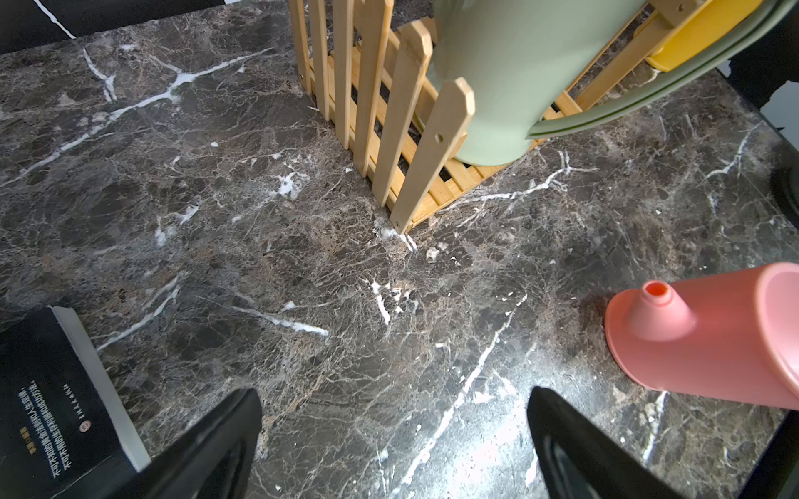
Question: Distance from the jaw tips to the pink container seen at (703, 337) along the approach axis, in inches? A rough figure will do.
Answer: Approximately 4 in.

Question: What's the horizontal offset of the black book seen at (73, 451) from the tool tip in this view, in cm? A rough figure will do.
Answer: My estimate is 21 cm left.

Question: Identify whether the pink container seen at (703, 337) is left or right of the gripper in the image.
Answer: Right, no doubt.

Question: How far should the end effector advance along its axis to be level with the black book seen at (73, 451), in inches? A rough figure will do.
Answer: Around 2 in to go.

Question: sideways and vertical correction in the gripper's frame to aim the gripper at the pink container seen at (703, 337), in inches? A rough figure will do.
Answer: Move the gripper 9 in right and 3 in down.

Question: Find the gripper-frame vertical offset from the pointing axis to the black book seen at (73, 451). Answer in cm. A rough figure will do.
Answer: The TCP, moving up or down in gripper coordinates to center on the black book seen at (73, 451), needs to go 11 cm down.

